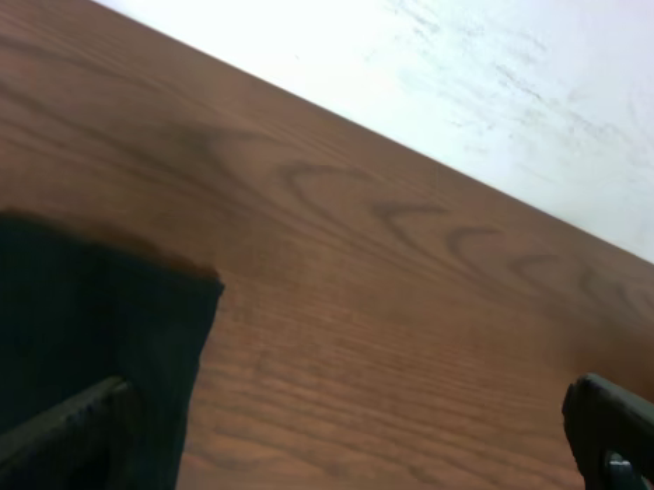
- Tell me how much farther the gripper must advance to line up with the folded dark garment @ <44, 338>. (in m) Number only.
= 0.141
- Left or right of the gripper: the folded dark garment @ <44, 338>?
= left
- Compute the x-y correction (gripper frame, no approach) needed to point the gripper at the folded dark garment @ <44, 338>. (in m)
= left: 0.182, down: 0.097
